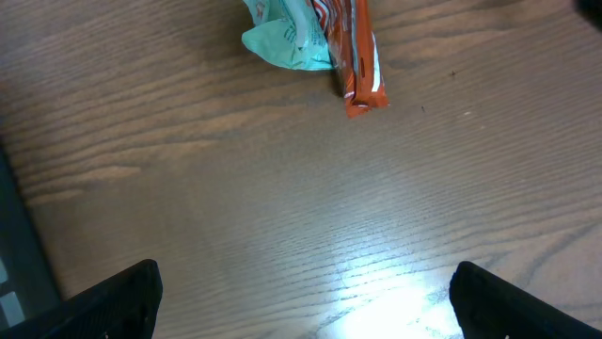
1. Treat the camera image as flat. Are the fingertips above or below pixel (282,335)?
above
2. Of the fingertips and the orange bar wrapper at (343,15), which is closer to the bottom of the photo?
the fingertips
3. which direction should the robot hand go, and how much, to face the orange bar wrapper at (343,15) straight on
1.3 inches to the right, 3.0 inches up
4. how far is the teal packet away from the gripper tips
about 7.2 inches
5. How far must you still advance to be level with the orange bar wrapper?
about 7.6 inches
